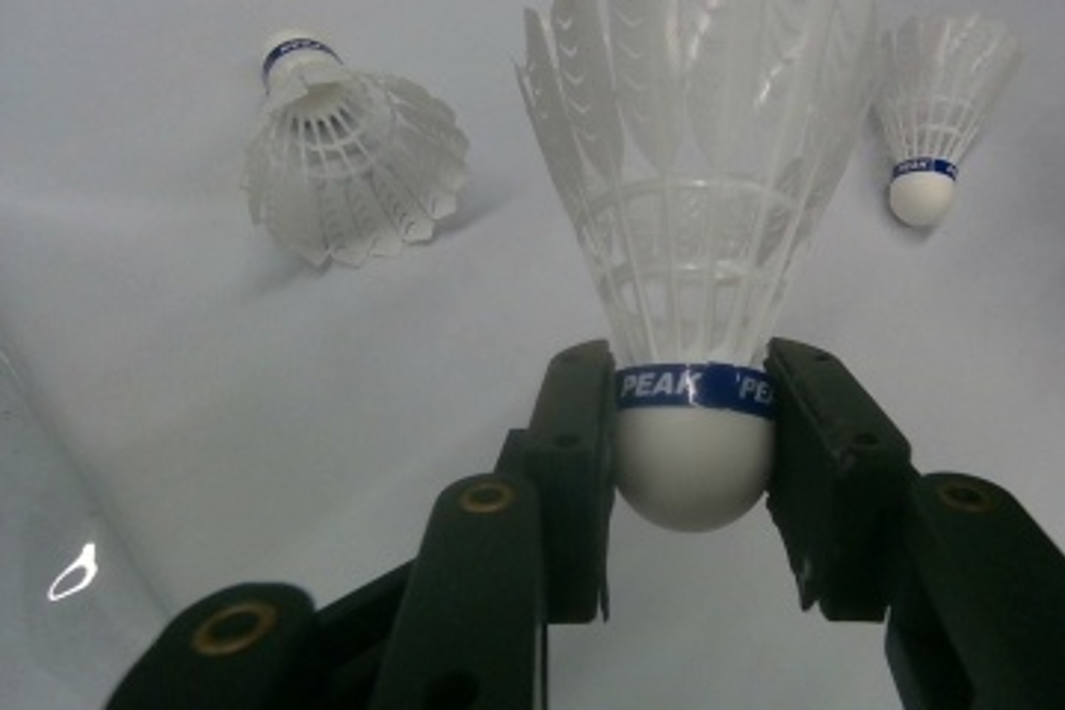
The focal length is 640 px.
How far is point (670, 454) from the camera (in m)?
0.079
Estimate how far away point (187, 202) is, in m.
0.197
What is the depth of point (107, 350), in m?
0.175
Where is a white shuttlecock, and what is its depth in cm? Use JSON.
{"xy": [353, 170], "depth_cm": 21.4}
